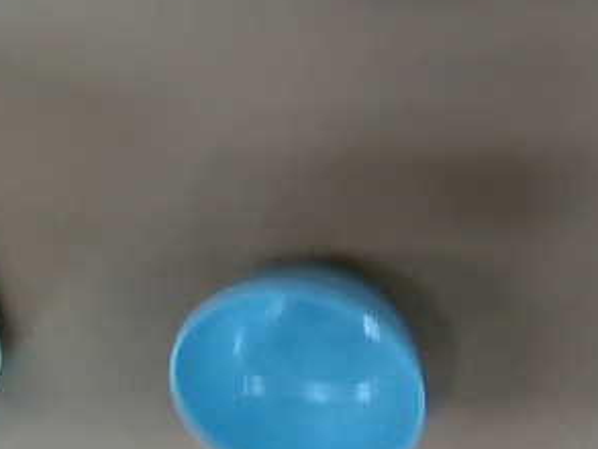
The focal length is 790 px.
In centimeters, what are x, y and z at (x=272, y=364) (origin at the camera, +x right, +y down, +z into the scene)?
(-1.4, 8.2, 47.5)

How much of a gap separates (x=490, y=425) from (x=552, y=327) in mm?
85

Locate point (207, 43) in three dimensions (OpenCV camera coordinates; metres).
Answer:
(-0.043, -0.087, 0.392)

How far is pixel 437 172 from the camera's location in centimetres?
39.6

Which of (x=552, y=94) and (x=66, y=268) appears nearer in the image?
(x=552, y=94)

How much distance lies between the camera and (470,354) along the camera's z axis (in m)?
0.450

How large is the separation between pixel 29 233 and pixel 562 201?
0.979 feet

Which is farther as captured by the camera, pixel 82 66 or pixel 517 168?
pixel 82 66

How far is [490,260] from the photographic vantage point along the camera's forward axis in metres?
0.415

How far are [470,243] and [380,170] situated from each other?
6.3cm

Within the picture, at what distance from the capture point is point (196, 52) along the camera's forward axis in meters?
0.395

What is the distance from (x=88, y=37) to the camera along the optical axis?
40.6 cm

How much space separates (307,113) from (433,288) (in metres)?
0.120

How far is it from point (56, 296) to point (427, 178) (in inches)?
9.46

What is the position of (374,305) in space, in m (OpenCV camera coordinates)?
(0.040, 0.042, 0.411)

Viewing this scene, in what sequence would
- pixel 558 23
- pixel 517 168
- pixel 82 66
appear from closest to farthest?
pixel 558 23 → pixel 517 168 → pixel 82 66

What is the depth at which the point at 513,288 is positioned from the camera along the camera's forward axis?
0.420 m

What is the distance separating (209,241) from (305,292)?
0.075 meters

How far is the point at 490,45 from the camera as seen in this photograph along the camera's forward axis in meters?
0.356

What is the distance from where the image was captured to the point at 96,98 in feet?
1.388

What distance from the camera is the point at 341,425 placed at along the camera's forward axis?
0.469 metres

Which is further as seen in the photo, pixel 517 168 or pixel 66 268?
pixel 66 268

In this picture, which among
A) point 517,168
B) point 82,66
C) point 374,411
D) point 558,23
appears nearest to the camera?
point 558,23
